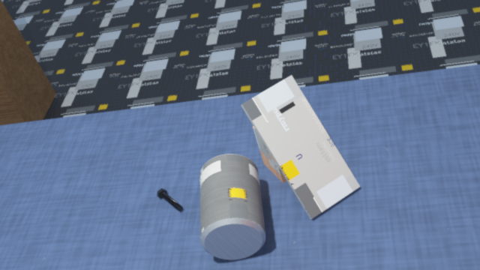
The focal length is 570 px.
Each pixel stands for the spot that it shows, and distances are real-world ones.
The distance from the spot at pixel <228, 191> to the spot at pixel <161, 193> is 14.7 cm.
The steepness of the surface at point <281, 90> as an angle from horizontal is 45°.
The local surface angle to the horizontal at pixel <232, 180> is 17°.
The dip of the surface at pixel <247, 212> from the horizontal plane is 40°.
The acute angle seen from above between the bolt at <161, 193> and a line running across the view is 48°.
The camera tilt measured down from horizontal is 41°.
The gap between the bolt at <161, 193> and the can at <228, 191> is 4.0 cm.
